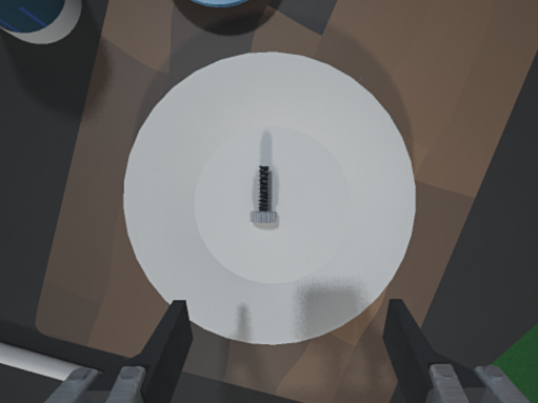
<question>Check whether the end effector's approach axis comes within 1.4 centimeters of the plate located at (312, 190).</question>
<answer>No</answer>
<question>Checking: how far is the plate located at (312, 190) from my camera right now in centimeters?</question>
<answer>22.9 centimeters</answer>
<question>What is the depth gap between the gripper fingertips and the bolt located at (263, 208), along the approach direction only in centimeters?</question>
<answer>9.9 centimeters</answer>
<question>Robot, is the marker located at (21, 358) under 40 centimeters from your finger tips?</question>
<answer>Yes</answer>
